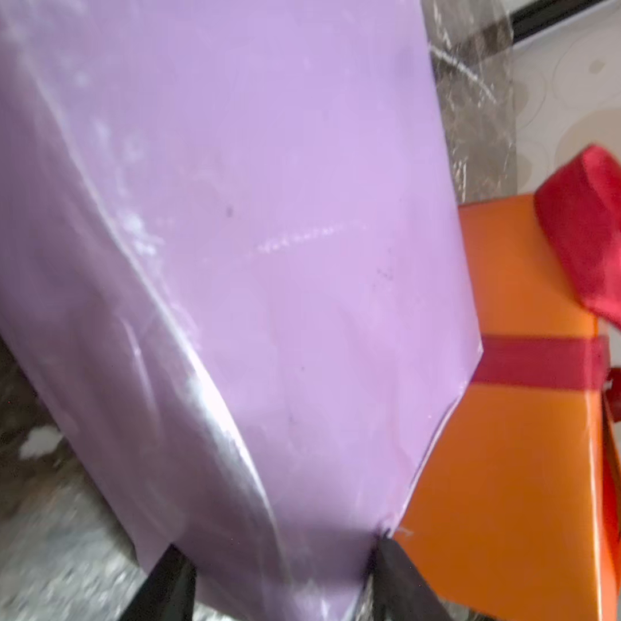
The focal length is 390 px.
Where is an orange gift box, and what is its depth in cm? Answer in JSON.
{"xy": [520, 519], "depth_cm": 16.5}
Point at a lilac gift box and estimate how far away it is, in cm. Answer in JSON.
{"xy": [172, 175], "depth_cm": 4.9}
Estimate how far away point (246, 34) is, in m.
0.057
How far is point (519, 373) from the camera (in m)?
0.162
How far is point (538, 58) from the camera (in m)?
0.606
